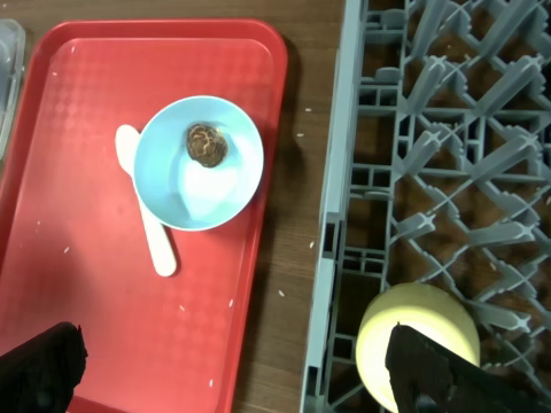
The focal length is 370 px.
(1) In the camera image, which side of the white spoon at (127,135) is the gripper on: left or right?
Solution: right
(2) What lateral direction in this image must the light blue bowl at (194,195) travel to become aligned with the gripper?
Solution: right
